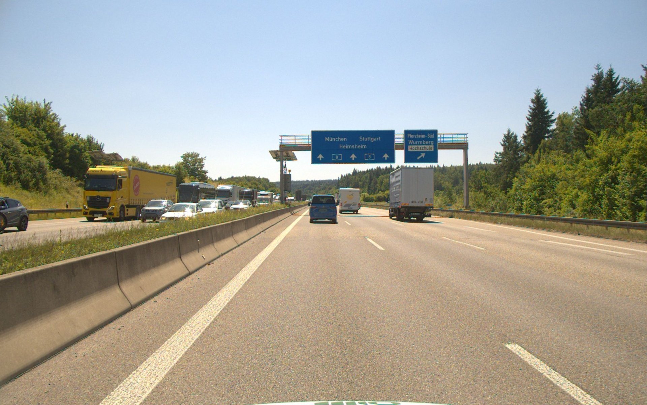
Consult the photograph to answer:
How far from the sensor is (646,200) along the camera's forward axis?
28820 millimetres

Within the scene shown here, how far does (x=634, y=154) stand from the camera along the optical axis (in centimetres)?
3139

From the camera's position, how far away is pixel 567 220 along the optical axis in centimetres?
2962

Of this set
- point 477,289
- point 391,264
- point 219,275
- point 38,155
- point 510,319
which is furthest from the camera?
point 38,155

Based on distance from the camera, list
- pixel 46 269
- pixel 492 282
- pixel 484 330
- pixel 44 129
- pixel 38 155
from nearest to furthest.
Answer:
pixel 46 269
pixel 484 330
pixel 492 282
pixel 38 155
pixel 44 129

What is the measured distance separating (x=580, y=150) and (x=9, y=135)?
170ft

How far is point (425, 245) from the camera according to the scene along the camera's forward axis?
59.3 feet

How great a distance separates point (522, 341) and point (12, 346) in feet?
16.2

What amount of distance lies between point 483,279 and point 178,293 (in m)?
5.61

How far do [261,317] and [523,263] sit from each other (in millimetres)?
8277

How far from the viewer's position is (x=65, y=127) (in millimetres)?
62028

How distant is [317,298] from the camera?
8.37 metres

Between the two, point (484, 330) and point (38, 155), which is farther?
point (38, 155)

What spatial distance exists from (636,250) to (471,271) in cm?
814

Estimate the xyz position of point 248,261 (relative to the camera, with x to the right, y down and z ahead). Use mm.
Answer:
(-1941, 1439, 13227)

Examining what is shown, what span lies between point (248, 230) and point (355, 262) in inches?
367

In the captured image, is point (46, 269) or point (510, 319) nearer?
point (46, 269)

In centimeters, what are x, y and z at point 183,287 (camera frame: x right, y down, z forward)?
(-249, 145, 936)

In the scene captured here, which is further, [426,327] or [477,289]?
[477,289]

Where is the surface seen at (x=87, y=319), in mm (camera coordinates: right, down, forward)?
(-2725, 1293, 6147)

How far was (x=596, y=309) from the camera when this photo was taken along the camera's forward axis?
7613 millimetres

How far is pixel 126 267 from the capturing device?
7.84 meters

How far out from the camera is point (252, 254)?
1478 centimetres
